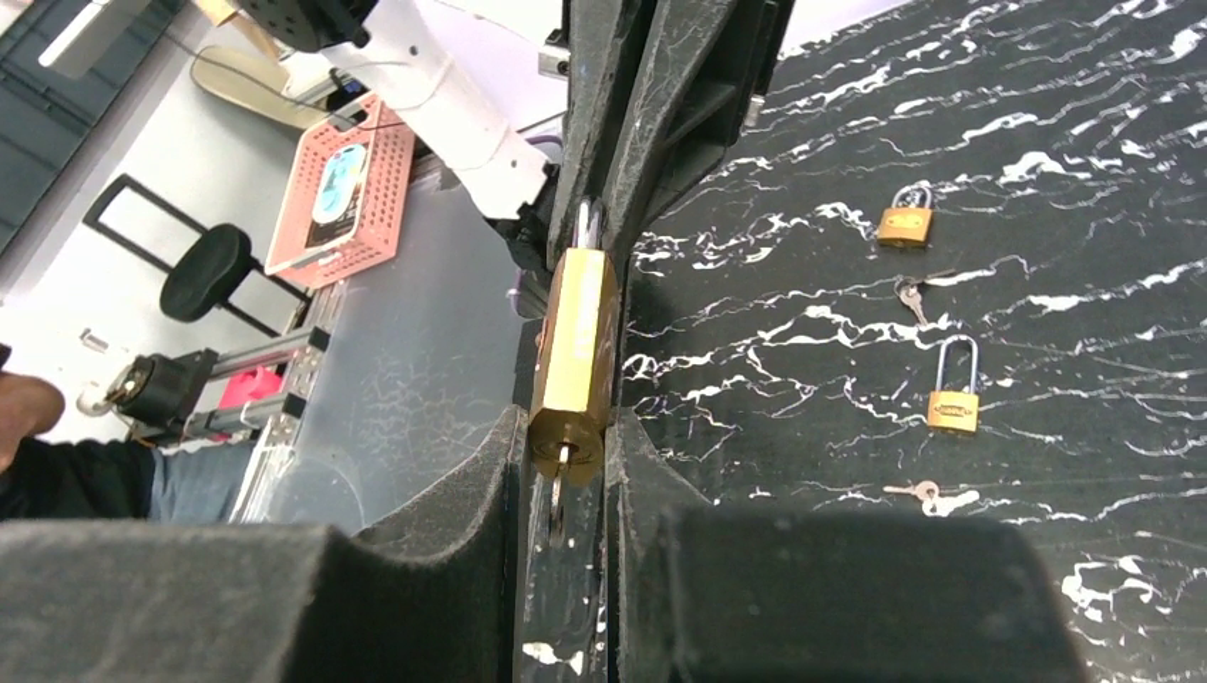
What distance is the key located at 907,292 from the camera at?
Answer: 48.0 cm, roughly.
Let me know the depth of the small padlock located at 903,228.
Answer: Roughly 49.9 cm from the viewpoint.
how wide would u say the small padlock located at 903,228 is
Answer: It's about 3.6 cm across.
